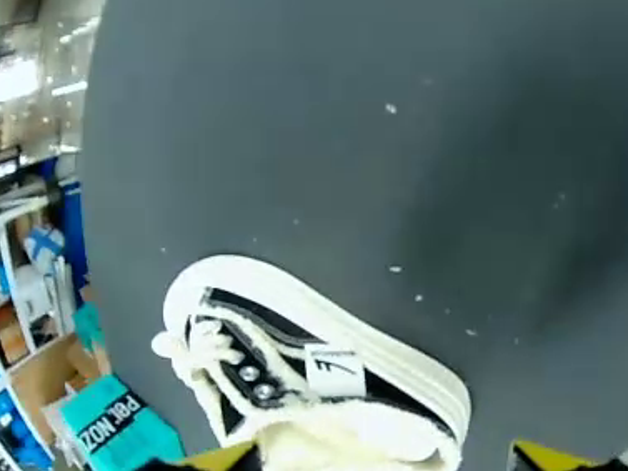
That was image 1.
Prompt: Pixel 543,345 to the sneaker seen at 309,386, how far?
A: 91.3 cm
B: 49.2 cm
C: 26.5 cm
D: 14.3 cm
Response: D: 14.3 cm

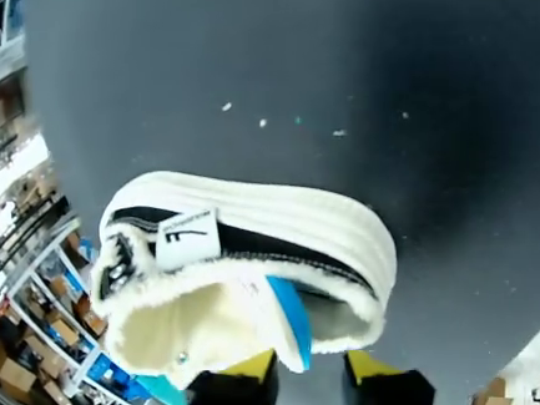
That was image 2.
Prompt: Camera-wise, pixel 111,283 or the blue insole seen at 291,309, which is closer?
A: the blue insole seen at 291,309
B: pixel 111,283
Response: A: the blue insole seen at 291,309

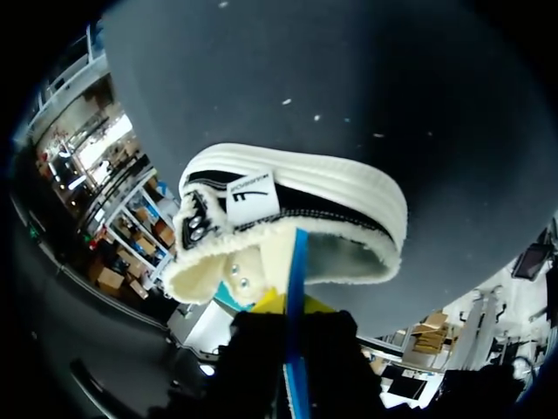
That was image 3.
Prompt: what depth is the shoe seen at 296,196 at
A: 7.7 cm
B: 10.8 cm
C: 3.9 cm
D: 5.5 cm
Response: B: 10.8 cm

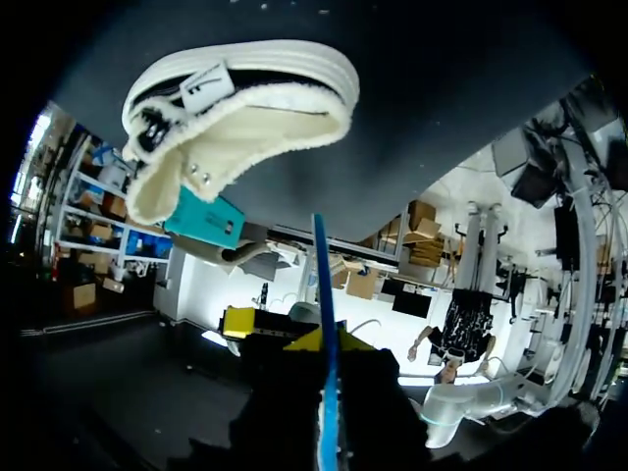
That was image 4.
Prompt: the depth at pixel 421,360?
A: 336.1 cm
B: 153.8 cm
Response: A: 336.1 cm

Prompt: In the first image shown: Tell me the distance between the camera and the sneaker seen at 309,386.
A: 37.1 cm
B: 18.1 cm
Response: B: 18.1 cm

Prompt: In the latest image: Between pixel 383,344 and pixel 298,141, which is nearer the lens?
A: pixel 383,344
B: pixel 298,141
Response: B: pixel 298,141

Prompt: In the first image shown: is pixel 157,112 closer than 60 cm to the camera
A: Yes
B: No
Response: A: Yes

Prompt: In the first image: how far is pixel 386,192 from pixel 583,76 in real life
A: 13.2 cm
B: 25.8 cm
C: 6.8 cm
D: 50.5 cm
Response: A: 13.2 cm

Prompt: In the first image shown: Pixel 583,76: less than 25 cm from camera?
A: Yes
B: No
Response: A: Yes

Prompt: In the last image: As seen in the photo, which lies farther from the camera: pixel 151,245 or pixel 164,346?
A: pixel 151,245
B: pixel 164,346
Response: B: pixel 164,346

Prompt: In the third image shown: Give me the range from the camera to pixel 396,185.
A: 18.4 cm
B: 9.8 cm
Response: B: 9.8 cm

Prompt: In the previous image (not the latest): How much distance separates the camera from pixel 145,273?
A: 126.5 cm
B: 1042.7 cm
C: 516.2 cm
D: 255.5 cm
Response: D: 255.5 cm

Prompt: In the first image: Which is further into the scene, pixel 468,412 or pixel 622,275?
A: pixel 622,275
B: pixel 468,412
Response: B: pixel 468,412

